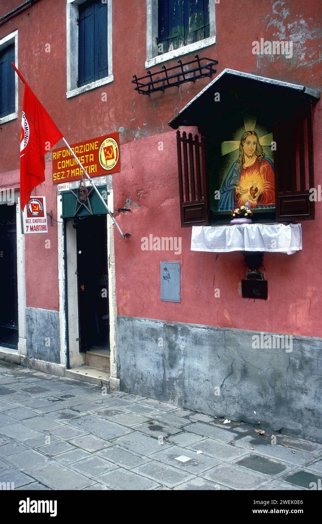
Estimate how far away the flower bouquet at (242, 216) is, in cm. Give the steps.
Endpoints: (230, 214), (252, 214)
True size ≈ 26.8 cm
Apparent size = 252 - 230 = 22 px
Focal length ≈ 490 px
Distance from the camera = focal length · true size / apparent size = 490 · 26.8 / 22 = 596.9 cm
